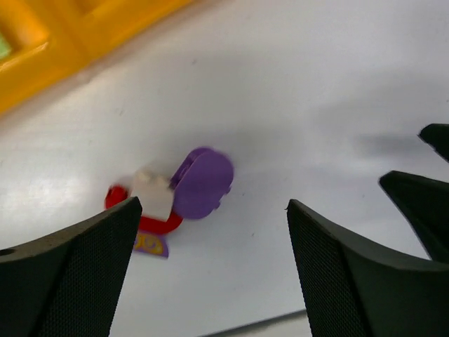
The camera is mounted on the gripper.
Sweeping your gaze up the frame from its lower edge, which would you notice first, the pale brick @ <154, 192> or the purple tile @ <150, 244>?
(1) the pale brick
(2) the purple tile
2
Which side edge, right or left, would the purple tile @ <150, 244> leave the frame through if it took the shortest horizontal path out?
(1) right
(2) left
2
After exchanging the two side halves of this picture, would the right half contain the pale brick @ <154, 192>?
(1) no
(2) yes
2
